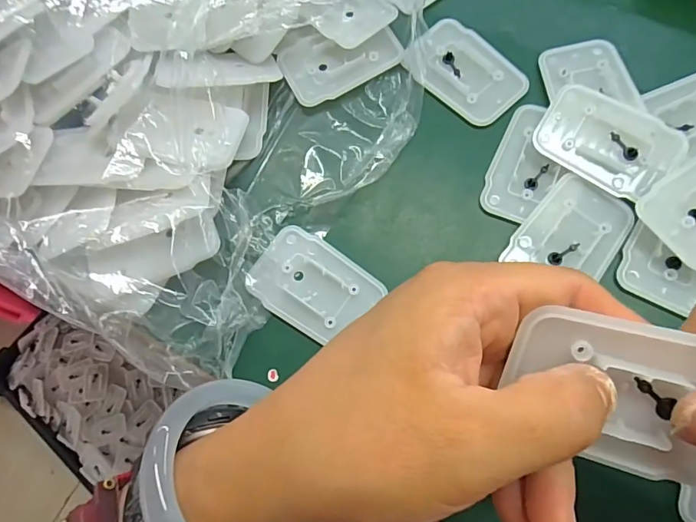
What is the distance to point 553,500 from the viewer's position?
13.3cm

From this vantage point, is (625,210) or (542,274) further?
(625,210)

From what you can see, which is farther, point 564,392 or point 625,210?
point 625,210

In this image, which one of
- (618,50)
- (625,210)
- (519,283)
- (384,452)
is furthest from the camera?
(618,50)

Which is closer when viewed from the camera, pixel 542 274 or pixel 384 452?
pixel 384 452

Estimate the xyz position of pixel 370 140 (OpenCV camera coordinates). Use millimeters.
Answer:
(13, -68, 267)

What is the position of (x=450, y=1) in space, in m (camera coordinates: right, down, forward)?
(0.062, -0.159, 0.290)

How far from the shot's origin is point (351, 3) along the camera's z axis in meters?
0.283

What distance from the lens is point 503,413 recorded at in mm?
111

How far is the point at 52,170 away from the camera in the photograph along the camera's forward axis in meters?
0.248

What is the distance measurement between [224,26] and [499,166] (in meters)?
0.176

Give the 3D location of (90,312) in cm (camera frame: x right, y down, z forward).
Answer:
(-12.5, 2.5, 22.8)

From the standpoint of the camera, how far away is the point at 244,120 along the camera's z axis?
259 mm

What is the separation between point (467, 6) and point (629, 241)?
6.60 inches

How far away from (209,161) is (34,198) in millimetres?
103

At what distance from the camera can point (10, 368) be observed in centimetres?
97.2

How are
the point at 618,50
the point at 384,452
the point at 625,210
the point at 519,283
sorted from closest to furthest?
the point at 384,452, the point at 519,283, the point at 625,210, the point at 618,50

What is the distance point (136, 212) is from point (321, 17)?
154 mm

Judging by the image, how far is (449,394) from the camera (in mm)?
112

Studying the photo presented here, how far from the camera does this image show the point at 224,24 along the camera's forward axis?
0.900 feet

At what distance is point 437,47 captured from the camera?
27.9 centimetres

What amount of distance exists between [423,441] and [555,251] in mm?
160

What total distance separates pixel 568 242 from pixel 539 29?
5.21 inches
